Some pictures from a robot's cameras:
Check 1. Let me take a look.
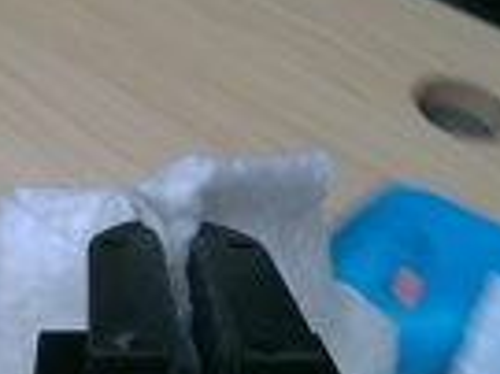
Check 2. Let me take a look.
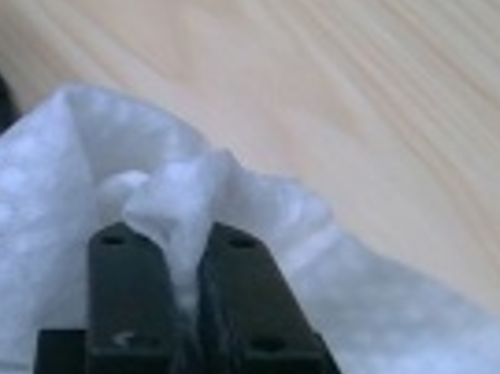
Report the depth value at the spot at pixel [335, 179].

The depth is 6.8 in.

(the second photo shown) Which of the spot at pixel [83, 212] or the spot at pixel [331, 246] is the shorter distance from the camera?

That would be the spot at pixel [83, 212].

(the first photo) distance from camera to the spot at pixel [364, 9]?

Roughly 18.2 in.

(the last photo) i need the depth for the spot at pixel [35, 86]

Around 6.8 in.

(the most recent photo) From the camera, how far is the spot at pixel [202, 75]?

About 7.1 in.

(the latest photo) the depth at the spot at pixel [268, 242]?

Looks like 4.0 in.

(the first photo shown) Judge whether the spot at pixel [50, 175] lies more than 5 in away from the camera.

yes

